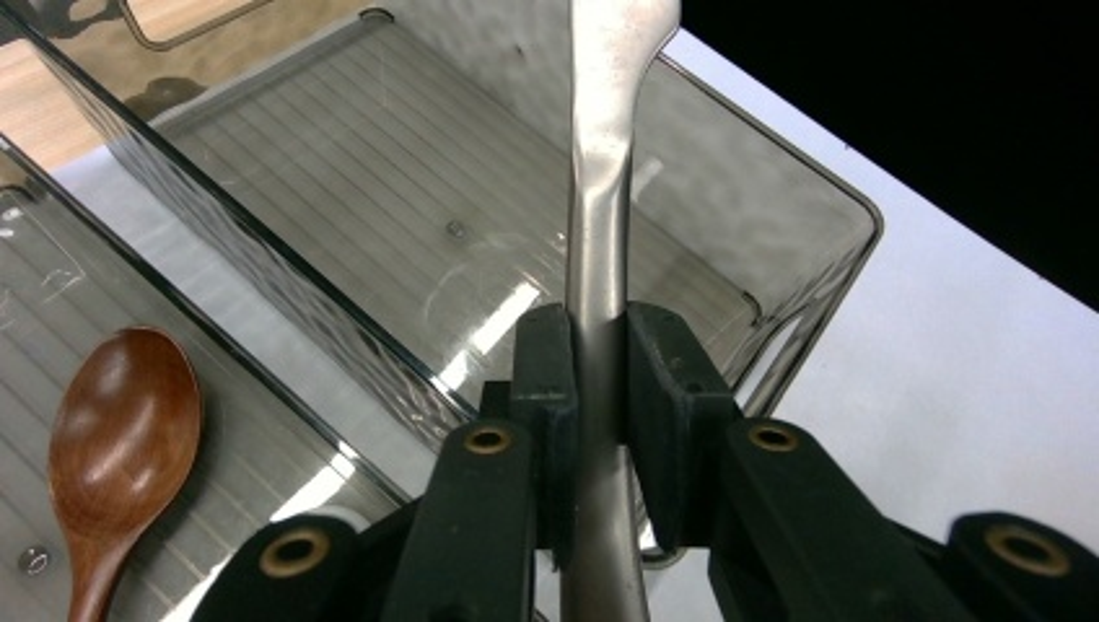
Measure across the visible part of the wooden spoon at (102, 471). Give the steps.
Physical size ≈ 3.8 cm
Opposite edges: (50, 454), (173, 495)
Size in pixels = √((173 − 50)² + (495 − 454)²) = 130 px
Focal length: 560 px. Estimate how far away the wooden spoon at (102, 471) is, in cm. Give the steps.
Depth = focal length × physical size / size in pixels = 560 × 3.8 / 130 = 16.4 cm
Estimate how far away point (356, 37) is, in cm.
28.7
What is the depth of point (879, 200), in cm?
31.1
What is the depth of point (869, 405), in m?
0.253
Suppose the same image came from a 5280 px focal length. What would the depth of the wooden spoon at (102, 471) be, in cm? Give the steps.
Depth = focal length × physical size / size in pixels = 5280 × 3.8 / 130 = 154.3 cm
